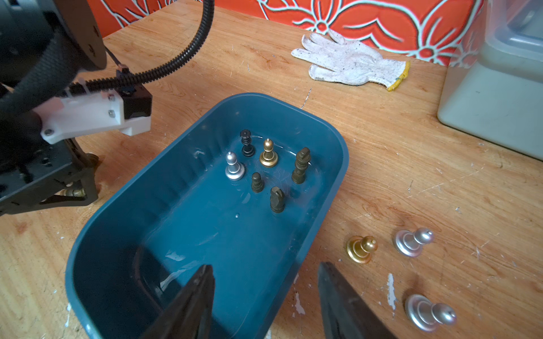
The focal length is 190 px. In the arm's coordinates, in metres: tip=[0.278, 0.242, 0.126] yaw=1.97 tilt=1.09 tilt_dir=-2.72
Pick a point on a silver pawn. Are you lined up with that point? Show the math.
Silver pawn: pixel (410, 241)
Spot straight below the gripper: (270, 292)
Gap right in the image ≈ 0.140 m
Gap up in the image ≈ 0.040 m
Image right, in the arm's axes = (cos(yaw), sin(yaw)) = (cos(1.97), sin(1.97)) = (-0.389, 0.921)
Image up, in the arm's axes = (-sin(yaw), cos(yaw)) = (-0.921, -0.389)
Move = gap right · image right + gap up · image up = 0.140 · (-0.389, 0.921) + 0.040 · (-0.921, -0.389) = (-0.091, 0.113) m
Goal = tip + move = (0.278, 0.242) + (-0.091, 0.113) = (0.187, 0.355) m
Length of the move = √((-0.091)² + 0.113²) = 0.145 m
Lined up (within 0.02 m)? 0.145 ≥ 0.02, so no
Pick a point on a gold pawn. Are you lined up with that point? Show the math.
Gold pawn: pixel (268, 156)
Spot straight below the gripper: (270, 292)
Gap right in the image ≈ -0.001 m
Gap up in the image ≈ 0.142 m
Image right, in the arm's axes = (cos(yaw), sin(yaw)) = (cos(1.97), sin(1.97)) = (-0.389, 0.921)
Image up, in the arm's axes = (-sin(yaw), cos(yaw)) = (-0.921, -0.389)
Move = gap right · image right + gap up · image up = -0.001 · (-0.389, 0.921) + 0.142 · (-0.921, -0.389) = (-0.130, -0.056) m
Goal = tip + move = (0.278, 0.242) + (-0.130, -0.056) = (0.148, 0.186) m
Length of the move = √((-0.130)² + (-0.056)²) = 0.142 m
Lined up (within 0.02 m)? 0.142 ≥ 0.02, so no
